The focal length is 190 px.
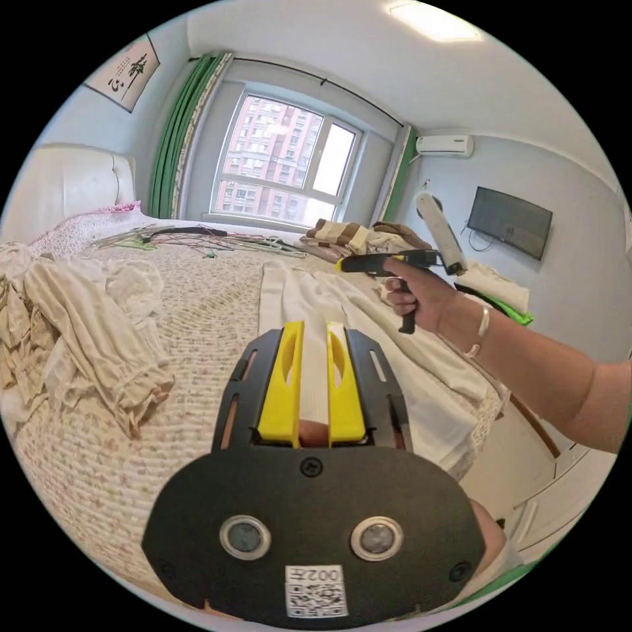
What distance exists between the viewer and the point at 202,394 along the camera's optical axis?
0.187 m

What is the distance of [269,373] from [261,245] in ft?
2.940

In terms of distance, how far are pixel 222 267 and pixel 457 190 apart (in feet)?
8.821

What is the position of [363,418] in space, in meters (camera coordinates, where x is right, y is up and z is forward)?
(0.017, -0.038, 0.066)

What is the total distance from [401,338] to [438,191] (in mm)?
2635

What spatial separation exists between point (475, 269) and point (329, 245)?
2.328 feet

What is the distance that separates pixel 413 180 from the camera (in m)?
2.093

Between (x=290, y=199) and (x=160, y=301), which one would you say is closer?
(x=160, y=301)

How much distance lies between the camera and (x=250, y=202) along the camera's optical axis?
2027 mm

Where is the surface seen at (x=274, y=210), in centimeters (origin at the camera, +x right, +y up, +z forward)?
(-60.2, 151.2, 221.7)

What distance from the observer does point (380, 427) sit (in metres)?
0.061

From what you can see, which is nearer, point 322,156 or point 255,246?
point 255,246

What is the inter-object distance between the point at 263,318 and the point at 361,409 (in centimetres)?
32.2

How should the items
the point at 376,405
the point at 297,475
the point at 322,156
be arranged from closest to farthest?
the point at 297,475, the point at 376,405, the point at 322,156

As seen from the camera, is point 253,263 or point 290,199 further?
point 290,199

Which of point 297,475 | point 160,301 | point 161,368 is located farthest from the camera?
point 160,301

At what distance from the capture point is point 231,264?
0.602 metres

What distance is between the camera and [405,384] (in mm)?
300

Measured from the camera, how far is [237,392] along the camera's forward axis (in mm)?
73

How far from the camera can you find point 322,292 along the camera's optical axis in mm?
485

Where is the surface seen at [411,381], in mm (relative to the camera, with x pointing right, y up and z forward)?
(171, -110, 310)

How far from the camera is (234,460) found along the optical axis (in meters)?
0.045

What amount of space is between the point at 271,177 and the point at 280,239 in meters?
1.663
